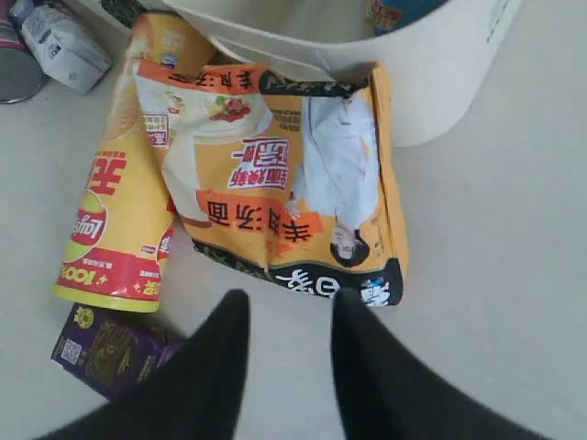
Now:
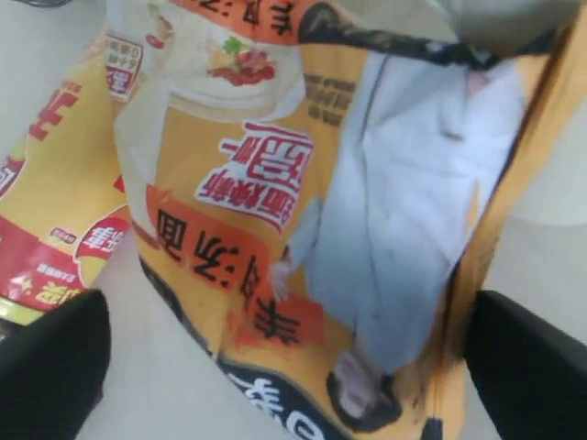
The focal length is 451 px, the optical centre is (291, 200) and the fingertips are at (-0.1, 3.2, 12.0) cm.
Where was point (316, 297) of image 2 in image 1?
[313, 208]
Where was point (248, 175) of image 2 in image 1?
[254, 166]
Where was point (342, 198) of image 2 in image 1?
[311, 161]
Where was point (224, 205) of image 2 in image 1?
[246, 186]
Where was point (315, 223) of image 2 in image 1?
[302, 176]
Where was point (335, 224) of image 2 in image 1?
[311, 173]
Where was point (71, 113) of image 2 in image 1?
[126, 171]
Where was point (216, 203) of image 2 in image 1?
[241, 186]
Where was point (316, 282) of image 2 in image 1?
[311, 202]
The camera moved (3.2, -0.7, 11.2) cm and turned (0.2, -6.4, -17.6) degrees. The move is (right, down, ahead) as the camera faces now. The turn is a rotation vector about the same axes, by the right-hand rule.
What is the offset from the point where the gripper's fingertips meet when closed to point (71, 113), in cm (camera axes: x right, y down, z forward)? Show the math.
Same point in image 1: (126, 171)
Lens distortion: small
Corrected for the turn = (126, 171) rotated by (-0.2, 6.4, 17.6) degrees = (196, 134)
Disparity in x = 196 - 71 = 125 px
Pixels from centre = 196 - 291 = -95 px
Depth = (focal length * move right - pixels from centre * move ahead) / disparity = (451 * 3.2 - (-95) * 11.2) / 125 = (1443.2 - (-1064)) / 125 = 2507.2 / 125 = 20.1 cm
Right of the camera: about -9.6 cm
Down from the camera: about -3.8 cm
Offset = (right, down, depth) - fingertips = (-9.6, -3.8, 20.1) - (-0.1, 3.2, 12.0) = (-9.5, -7.0, 8.1) cm
Would the fingertips close on that exact spot? no
